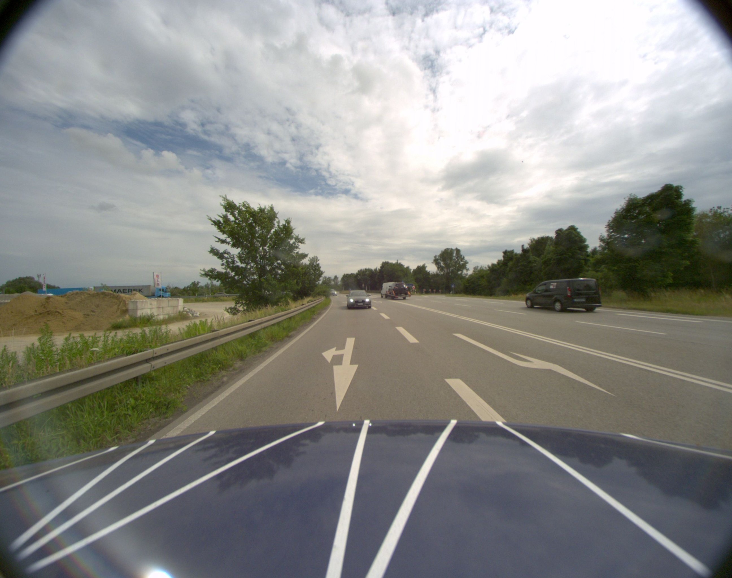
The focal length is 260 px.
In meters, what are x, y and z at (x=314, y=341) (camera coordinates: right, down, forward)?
(-1.74, 1.63, 8.48)

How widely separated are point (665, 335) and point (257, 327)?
12.2 m

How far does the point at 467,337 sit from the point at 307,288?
49637 mm

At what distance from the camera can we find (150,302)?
25620 millimetres

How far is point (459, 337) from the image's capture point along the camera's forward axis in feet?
27.5

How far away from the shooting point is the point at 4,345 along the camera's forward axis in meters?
16.8

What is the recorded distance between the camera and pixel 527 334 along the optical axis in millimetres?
8636

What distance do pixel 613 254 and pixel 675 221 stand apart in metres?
4.39

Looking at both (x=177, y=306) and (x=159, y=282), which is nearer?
(x=177, y=306)

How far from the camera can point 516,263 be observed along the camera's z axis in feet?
138

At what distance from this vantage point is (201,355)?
471 centimetres

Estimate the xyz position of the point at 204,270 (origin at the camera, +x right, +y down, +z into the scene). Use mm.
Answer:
(-10657, -1399, 16842)

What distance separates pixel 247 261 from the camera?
649 inches

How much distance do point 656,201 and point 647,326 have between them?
1663cm

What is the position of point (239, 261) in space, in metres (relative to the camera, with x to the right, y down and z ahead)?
(-9.17, -2.19, 18.44)

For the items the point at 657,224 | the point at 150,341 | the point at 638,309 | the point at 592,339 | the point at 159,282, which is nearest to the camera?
the point at 150,341

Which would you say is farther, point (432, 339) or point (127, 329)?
point (127, 329)

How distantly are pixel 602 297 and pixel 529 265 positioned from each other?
103 ft

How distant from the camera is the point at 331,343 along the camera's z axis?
26.3 ft

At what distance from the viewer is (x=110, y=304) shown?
25650 millimetres

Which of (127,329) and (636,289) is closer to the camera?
(636,289)

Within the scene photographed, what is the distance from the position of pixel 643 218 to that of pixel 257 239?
27.2 m

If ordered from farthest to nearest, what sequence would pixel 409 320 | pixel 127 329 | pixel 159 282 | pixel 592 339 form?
pixel 159 282 → pixel 127 329 → pixel 409 320 → pixel 592 339
